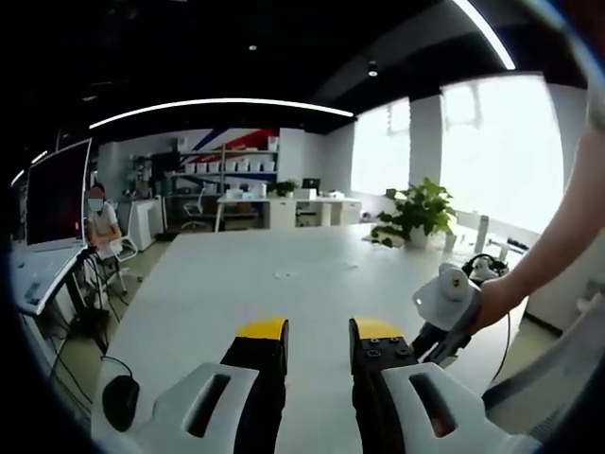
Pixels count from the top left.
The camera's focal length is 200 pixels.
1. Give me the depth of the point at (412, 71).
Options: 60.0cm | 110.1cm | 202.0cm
202.0cm
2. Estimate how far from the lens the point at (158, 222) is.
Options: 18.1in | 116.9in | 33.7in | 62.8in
116.9in
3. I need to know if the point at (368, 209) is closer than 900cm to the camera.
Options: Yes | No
Yes
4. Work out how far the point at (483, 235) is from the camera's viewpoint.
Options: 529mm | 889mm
889mm
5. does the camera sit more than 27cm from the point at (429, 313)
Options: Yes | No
No
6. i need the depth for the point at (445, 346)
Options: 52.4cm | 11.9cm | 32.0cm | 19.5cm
19.5cm
